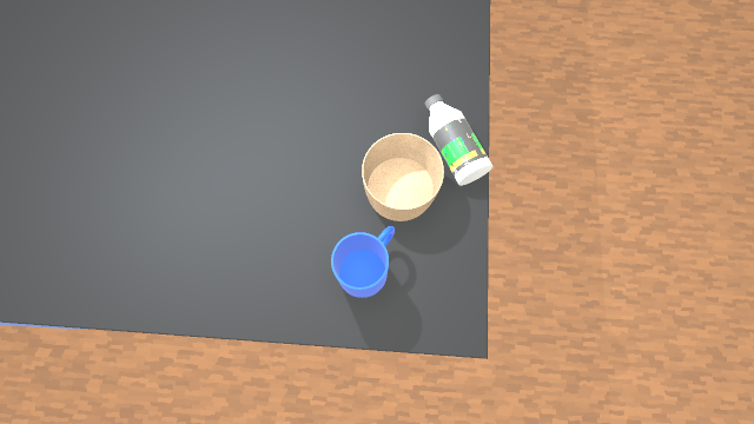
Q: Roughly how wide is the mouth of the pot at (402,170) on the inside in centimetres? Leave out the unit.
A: 12
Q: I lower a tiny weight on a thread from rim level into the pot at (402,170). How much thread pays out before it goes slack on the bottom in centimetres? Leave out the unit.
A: 8
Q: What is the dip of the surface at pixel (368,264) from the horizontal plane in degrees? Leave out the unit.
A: 0
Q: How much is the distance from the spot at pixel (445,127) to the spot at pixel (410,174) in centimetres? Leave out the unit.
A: 10
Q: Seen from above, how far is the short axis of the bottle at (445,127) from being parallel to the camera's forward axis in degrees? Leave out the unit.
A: 64
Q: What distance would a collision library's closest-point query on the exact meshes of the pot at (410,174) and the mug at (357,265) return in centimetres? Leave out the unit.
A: 2
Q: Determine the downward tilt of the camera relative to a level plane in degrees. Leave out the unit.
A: 74
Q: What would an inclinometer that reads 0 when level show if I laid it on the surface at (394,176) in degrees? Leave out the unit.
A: 0
